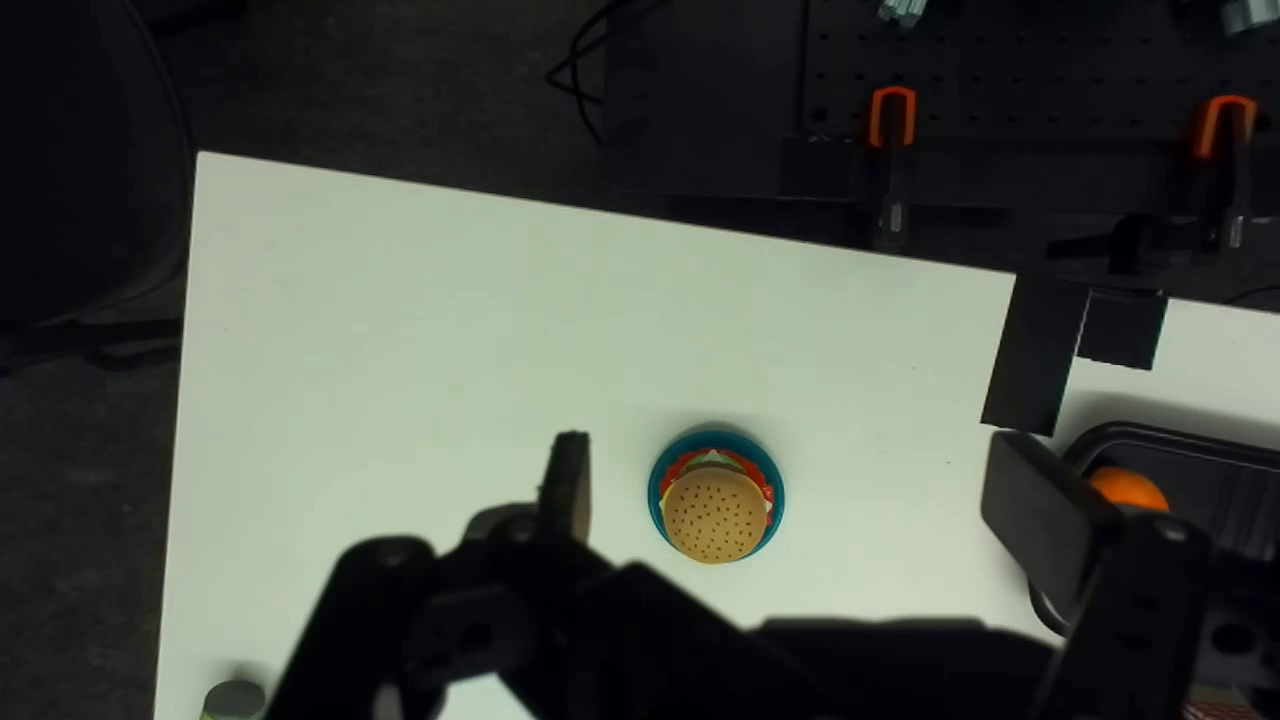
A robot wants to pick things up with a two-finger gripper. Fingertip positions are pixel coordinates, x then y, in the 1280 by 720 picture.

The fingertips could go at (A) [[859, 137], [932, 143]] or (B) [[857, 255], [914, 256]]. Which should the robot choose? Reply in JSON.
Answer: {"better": "A", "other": "off_balance"}

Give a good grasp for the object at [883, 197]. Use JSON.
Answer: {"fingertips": [[860, 173], [918, 173]]}

